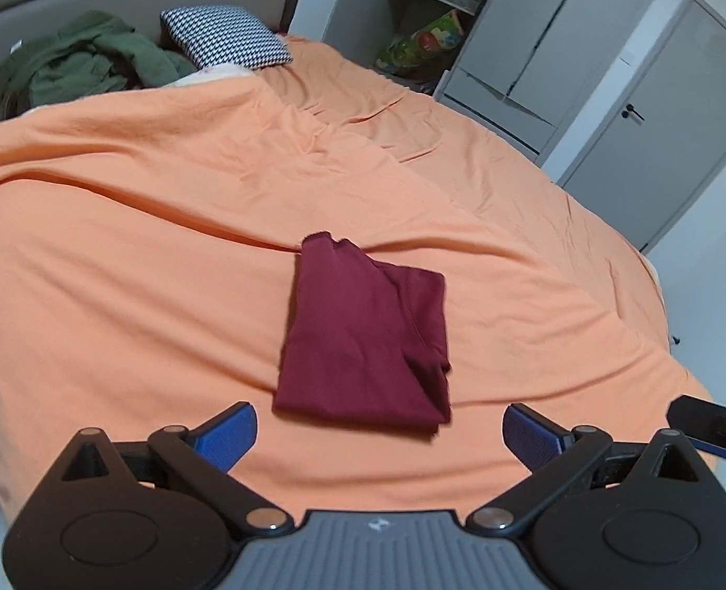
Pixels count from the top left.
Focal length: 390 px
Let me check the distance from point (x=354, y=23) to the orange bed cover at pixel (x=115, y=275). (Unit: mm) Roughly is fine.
2794 mm
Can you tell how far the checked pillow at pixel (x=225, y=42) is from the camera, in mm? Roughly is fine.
1089 mm
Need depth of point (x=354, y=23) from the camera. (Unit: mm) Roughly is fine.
2333 mm
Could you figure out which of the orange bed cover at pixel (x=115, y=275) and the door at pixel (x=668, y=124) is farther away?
the door
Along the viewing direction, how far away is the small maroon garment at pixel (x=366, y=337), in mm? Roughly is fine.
464 mm
